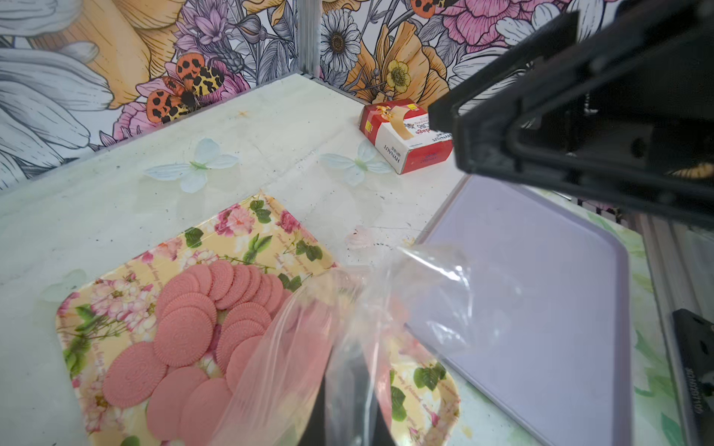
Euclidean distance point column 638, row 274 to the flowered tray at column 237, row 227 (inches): 20.7
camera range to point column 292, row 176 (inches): 14.7
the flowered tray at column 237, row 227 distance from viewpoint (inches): 11.8
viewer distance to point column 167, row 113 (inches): 17.0
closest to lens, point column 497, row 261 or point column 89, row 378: point column 89, row 378
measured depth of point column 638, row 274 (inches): 13.9
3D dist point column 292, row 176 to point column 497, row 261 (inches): 11.8
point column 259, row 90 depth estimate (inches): 20.1
